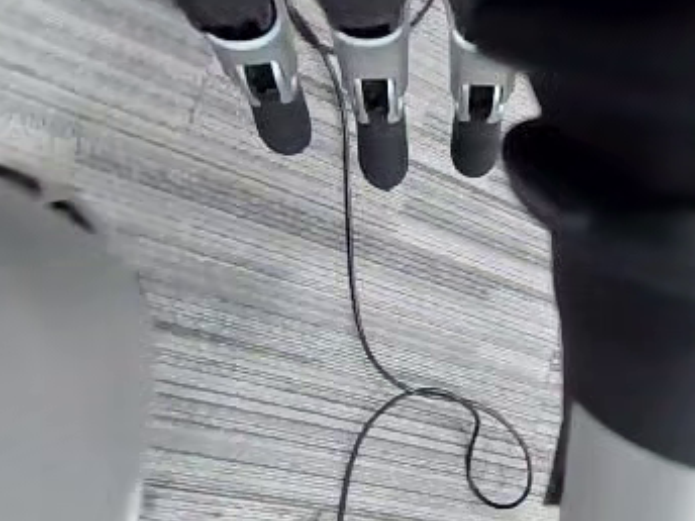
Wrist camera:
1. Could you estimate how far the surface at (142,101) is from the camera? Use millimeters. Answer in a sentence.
In camera coordinates, the surface at (142,101) has a depth of 571 mm.
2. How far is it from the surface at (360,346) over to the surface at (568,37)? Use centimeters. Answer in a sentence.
The direct distance between the surface at (360,346) and the surface at (568,37) works out to 58.8 cm.
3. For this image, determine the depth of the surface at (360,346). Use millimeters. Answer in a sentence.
The surface at (360,346) sits 637 mm from the camera.
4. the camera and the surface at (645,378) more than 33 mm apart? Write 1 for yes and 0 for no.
1
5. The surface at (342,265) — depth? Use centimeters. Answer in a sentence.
The surface at (342,265) is at a depth of 63.1 cm.
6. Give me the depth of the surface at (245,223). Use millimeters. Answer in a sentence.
The distance between the lens and the surface at (245,223) is 600 mm.
